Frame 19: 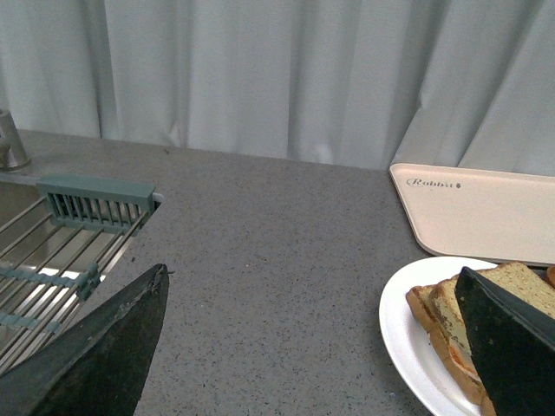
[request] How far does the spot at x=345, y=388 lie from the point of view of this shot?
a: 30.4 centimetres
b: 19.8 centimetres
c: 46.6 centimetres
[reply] a: 30.4 centimetres
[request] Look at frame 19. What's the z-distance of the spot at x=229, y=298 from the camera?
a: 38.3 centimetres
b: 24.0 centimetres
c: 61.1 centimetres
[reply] a: 38.3 centimetres
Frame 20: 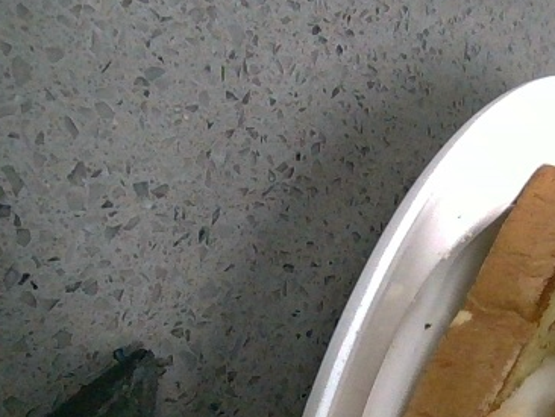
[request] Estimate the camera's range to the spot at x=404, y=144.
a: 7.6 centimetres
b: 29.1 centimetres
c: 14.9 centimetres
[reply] c: 14.9 centimetres
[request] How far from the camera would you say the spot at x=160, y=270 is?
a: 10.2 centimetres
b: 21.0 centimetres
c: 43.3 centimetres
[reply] a: 10.2 centimetres
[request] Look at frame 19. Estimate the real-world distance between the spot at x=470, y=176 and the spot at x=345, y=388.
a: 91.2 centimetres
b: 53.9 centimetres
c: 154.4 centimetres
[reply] b: 53.9 centimetres
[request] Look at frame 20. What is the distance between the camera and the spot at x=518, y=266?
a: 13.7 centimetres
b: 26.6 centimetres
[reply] a: 13.7 centimetres
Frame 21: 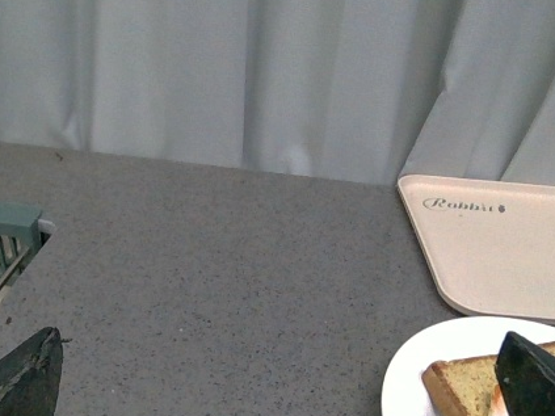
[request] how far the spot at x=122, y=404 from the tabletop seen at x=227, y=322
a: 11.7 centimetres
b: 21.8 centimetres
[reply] a: 11.7 centimetres
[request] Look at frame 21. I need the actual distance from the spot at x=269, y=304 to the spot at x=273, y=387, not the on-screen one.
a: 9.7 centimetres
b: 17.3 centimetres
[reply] a: 9.7 centimetres
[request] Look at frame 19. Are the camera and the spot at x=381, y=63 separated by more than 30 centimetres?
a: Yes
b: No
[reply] a: Yes
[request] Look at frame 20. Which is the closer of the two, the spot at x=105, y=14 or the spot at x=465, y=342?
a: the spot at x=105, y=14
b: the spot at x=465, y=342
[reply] a: the spot at x=105, y=14
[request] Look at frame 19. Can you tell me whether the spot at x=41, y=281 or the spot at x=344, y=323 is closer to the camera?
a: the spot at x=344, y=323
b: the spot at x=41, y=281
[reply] a: the spot at x=344, y=323
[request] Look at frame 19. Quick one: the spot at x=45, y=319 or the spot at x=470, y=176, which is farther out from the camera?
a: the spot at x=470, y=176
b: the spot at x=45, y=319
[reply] a: the spot at x=470, y=176
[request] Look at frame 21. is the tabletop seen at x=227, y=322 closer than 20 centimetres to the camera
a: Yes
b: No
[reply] b: No
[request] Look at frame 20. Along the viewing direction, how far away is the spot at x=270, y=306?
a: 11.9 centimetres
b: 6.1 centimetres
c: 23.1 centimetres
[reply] a: 11.9 centimetres
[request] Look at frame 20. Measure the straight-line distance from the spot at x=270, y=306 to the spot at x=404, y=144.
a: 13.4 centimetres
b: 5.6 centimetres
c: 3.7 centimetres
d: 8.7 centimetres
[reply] b: 5.6 centimetres
